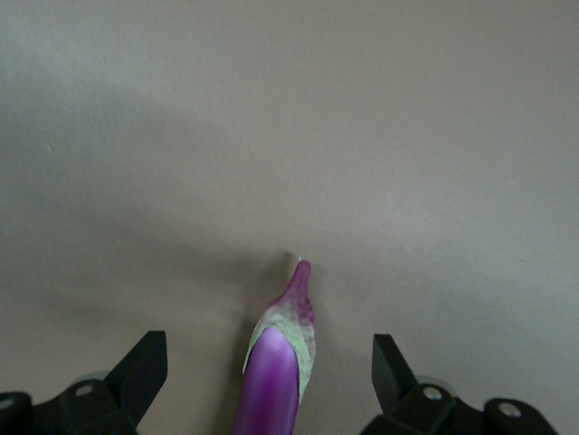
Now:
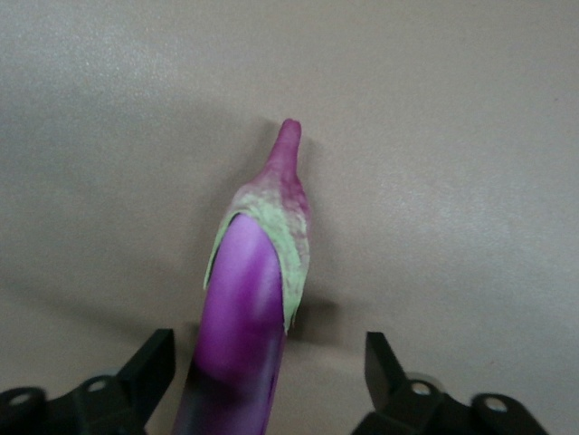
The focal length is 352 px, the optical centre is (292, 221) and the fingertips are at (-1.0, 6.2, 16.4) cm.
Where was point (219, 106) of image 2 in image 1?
[248, 244]
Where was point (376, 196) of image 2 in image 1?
[367, 299]
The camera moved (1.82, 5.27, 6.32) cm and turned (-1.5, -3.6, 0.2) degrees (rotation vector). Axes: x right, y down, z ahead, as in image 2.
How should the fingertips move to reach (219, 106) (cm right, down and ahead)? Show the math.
Match in image 1: (248, 244)
Lens distortion: small
With the camera's turn undone = (248, 244) rotated by (1.5, 3.6, -0.2) degrees = (270, 235)
Shift in y = 235 − 106 = 129 px
Pixels from centre = 235 − 221 = 14 px
Depth = (focal length × move down − pixels from centre × move ahead) ÷ shift = (352 × 5.27 − 14 × 6.32) ÷ 129 = (1855.04 − 88.48) ÷ 129 = 1766.56 ÷ 129 = 13.7 cm
Right of the camera = (x − centre x) × depth ÷ focal length = (219 − 292) × 13.7 ÷ 352 = -2.8 cm
Down from the camera = (y − centre y) × depth ÷ focal length = (106 − 221) × 13.7 ÷ 352 = -4.5 cm
Offset = (right, down, depth) − fingertips = (-2.8, -4.5, 13.7) − (-1.0, 6.2, 16.4) = (-1.8, -10.7, -2.7) cm
Between the fingers? no
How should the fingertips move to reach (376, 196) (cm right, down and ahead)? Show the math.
Match in image 1: (367, 299)
Lens distortion: small
With the camera's turn undone = (367, 299) rotated by (1.5, 3.6, -0.2) degrees = (390, 290)
Shift in y = 290 − 196 = 94 px
Pixels from centre = 290 − 221 = 69 px
Depth = (focal length × move down − pixels from centre × move ahead) ÷ shift = (352 × 5.27 − 69 × 6.32) ÷ 94 = (1855.04 − 436.08) ÷ 94 = 1418.96 ÷ 94 = 15.1 cm
Right of the camera = (x − centre x) × depth ÷ focal length = (376 − 292) × 15.1 ÷ 352 = 3.6 cm
Down from the camera = (y − centre y) × depth ÷ focal length = (196 − 221) × 15.1 ÷ 352 = -1.1 cm
Offset = (right, down, depth) − fingertips = (3.6, -1.1, 15.1) − (-1.0, 6.2, 16.4) = (4.6, -7.3, -1.3) cm
Between the fingers? no
